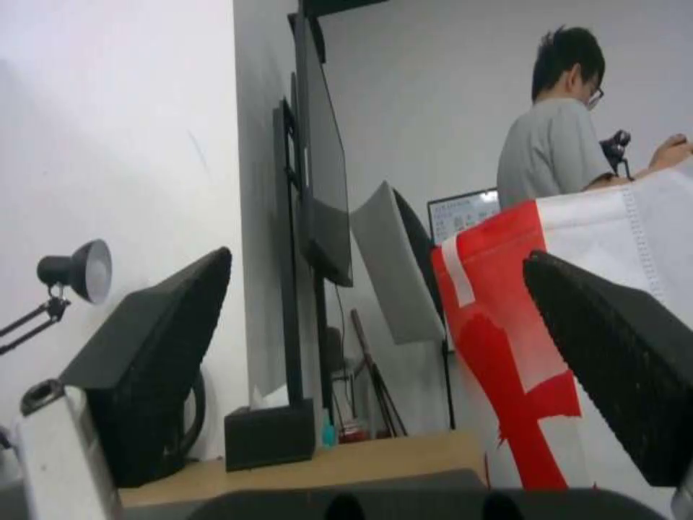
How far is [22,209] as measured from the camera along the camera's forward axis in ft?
3.543

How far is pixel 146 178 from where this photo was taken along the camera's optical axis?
3.441 ft

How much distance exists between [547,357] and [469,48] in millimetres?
3250

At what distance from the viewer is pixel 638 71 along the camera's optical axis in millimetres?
2810

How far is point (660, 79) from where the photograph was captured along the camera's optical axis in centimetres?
277.4

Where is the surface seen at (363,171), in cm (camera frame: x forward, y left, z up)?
(313.5, -10.5, 58.7)

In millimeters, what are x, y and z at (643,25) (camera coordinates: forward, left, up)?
(2847, -2365, 1425)

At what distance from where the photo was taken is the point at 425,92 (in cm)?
311.3

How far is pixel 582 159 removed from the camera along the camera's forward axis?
94.5 cm

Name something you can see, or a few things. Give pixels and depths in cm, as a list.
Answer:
- takeout bag [516, 310]: 33.4 cm

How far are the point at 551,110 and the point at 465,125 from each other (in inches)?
81.67

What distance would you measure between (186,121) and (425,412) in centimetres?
241.5

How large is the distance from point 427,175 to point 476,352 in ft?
9.116

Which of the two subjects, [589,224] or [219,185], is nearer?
[589,224]

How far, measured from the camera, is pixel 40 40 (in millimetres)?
1139

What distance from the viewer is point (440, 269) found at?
0.387m

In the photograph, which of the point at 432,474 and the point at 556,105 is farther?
the point at 556,105

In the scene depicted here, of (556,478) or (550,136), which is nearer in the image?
(556,478)
